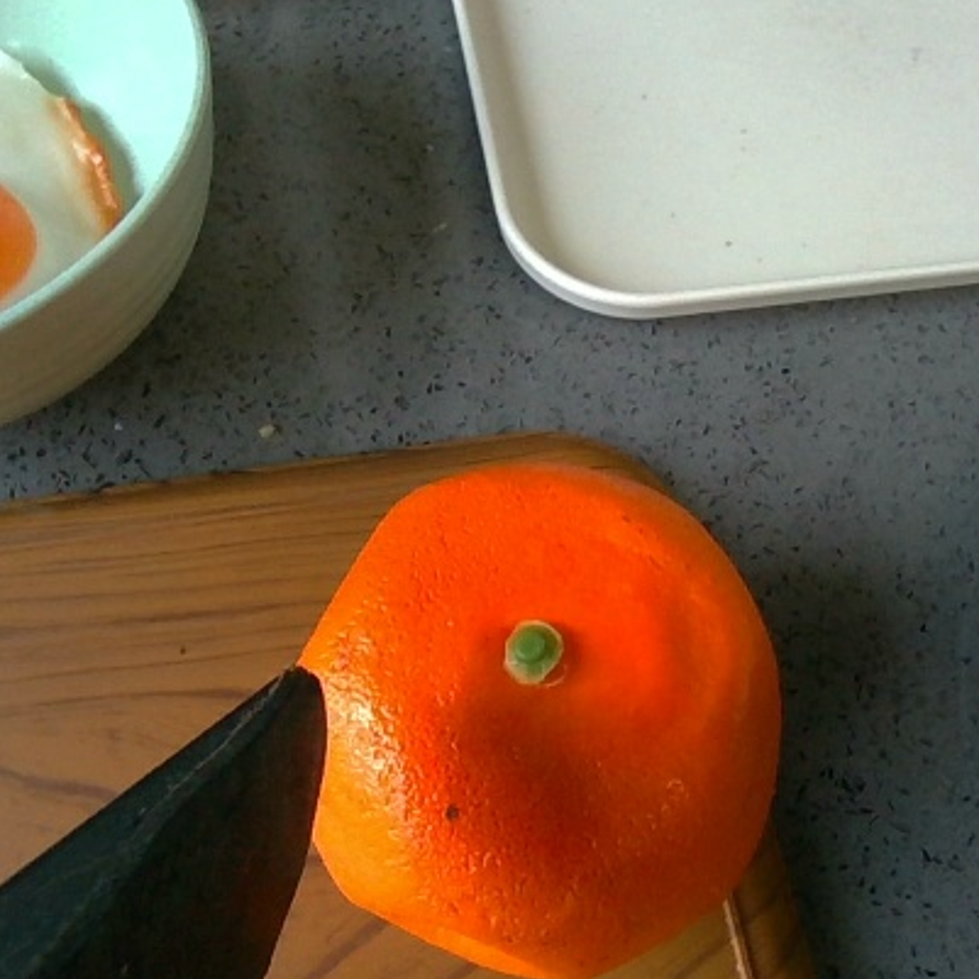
On which side should I place a label so it sits over the cutting board at (40, 645), right or left?
a. right
b. left
-> b. left
Hit the cutting board at (40, 645) from its left side, as seen in the image: would it move toward the picture's middle?
a. yes
b. no
-> a. yes
